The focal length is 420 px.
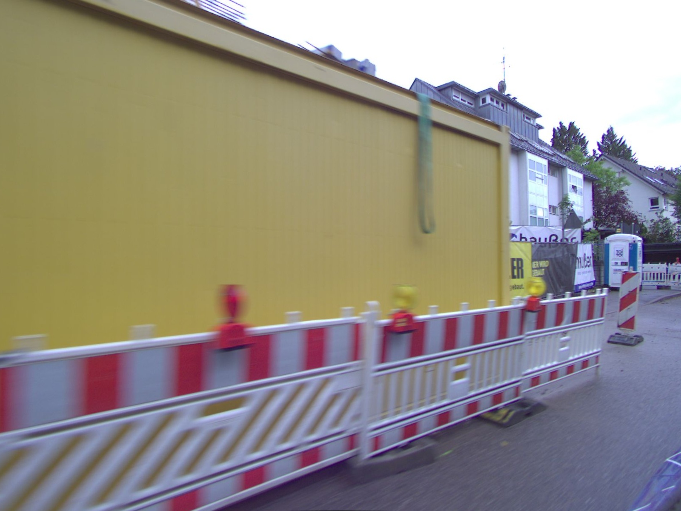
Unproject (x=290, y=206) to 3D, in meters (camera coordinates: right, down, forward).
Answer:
(-0.34, -0.32, 2.86)

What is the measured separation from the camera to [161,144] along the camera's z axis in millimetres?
2318

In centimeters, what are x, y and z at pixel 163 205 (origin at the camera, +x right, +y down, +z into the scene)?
(-98, -27, 233)

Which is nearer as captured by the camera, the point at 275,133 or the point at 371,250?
the point at 275,133

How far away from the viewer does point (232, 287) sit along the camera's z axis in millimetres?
2557

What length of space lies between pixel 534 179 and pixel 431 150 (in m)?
26.6

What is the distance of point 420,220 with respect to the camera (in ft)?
12.2

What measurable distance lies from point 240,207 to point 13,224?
1132 mm

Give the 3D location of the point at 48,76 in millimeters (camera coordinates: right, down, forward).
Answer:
(-1365, -804, 1963)

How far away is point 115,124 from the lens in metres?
2.16

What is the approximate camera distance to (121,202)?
2.18 m

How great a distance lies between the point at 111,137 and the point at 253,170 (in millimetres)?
818

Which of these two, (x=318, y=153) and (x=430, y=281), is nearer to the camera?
(x=318, y=153)

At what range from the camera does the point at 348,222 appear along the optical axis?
10.5 feet

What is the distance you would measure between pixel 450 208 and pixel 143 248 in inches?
108

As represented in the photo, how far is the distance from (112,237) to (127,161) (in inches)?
15.6

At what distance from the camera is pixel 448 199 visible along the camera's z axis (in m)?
3.99

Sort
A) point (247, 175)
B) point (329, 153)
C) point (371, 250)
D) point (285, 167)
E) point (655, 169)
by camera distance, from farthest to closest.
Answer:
point (655, 169), point (371, 250), point (329, 153), point (285, 167), point (247, 175)

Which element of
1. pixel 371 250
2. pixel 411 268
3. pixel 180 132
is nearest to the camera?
pixel 180 132

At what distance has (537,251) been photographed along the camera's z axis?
1305 centimetres

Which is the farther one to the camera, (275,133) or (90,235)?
(275,133)

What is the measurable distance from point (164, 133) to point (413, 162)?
209 cm

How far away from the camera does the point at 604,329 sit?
8.74 m
